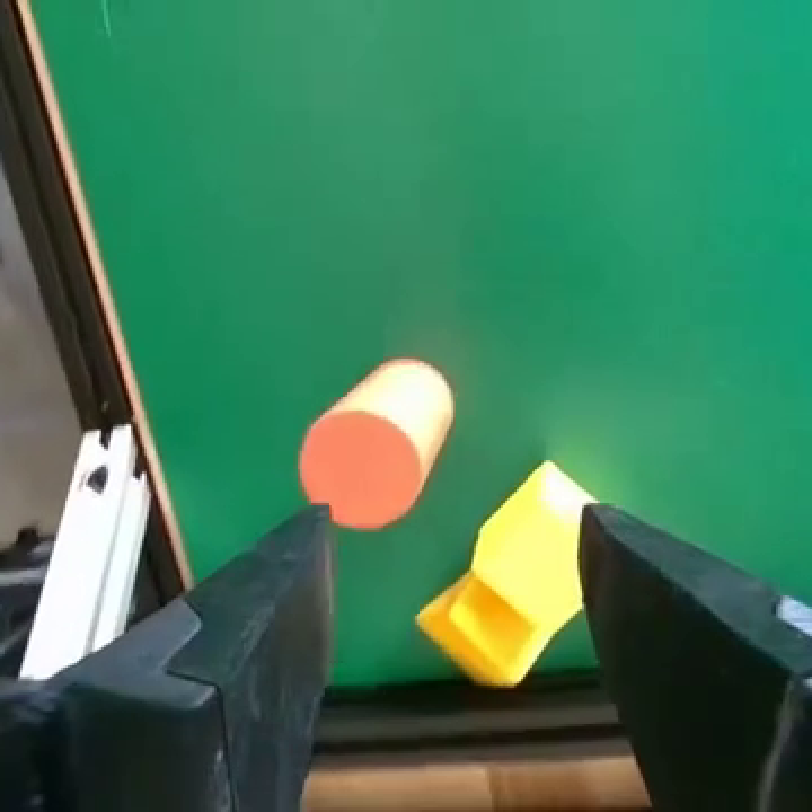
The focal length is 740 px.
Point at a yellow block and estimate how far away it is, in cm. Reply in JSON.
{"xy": [506, 580], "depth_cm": 20.3}
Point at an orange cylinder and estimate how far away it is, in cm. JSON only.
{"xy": [377, 443], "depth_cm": 17.2}
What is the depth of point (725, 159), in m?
0.193
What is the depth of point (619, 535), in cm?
9.3
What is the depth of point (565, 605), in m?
0.210
